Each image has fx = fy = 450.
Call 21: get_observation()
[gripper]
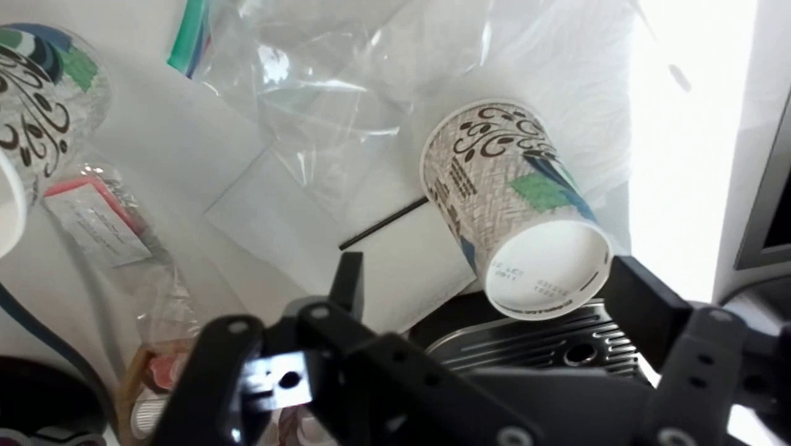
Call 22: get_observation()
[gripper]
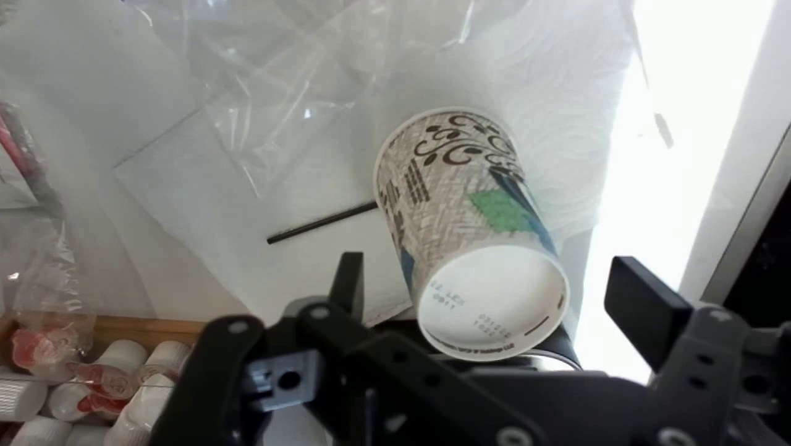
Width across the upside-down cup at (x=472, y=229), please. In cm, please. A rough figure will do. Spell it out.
Six centimetres.
